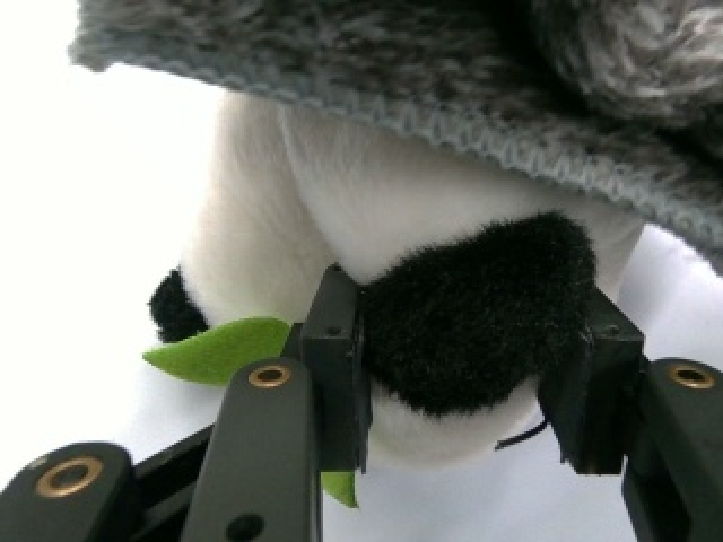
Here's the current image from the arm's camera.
Distance of point x=346, y=425 from the lens? Roughly is fine. Don't use digits.

seventy-eight millimetres

Depth-wise, which is further back, the green felt leaf near x=213, y=348 or point x=538, y=132?

the green felt leaf near x=213, y=348

Could you figure out which of point x=690, y=190 and point x=568, y=488 is farther away?

point x=568, y=488

If I drew a straight line from the green felt leaf near x=213, y=348 to point x=690, y=190, how long would it be? Roughly is fine. Don't use digits.

one hundred twelve millimetres

Depth reading at point x=25, y=168? Roughly is fine. Don't use digits.

two hundred twenty-eight millimetres

